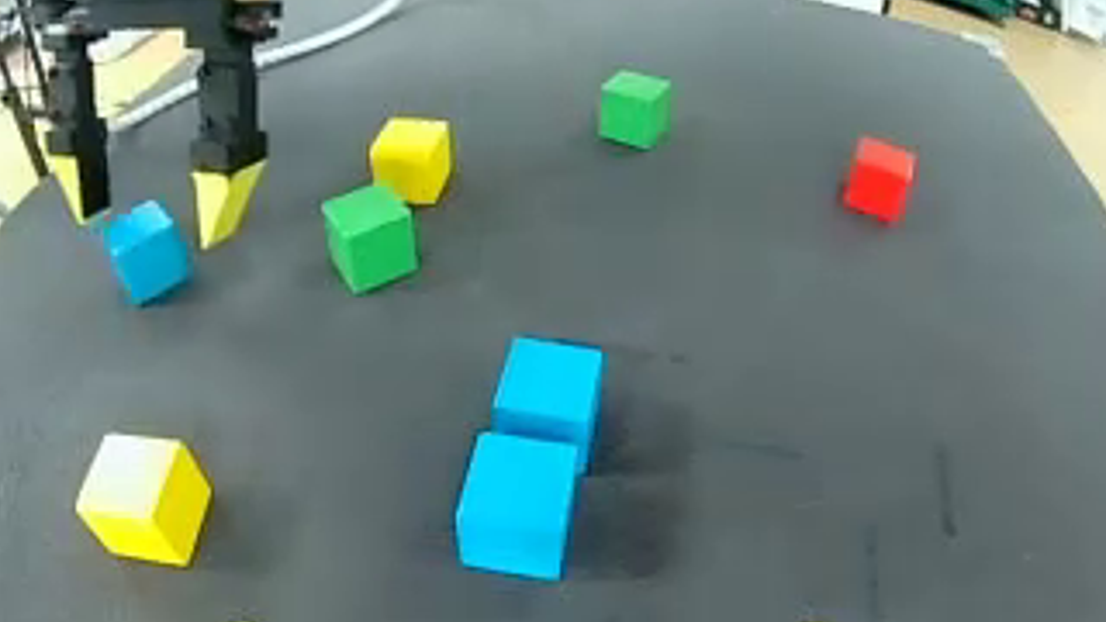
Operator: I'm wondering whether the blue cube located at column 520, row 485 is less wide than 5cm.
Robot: Yep
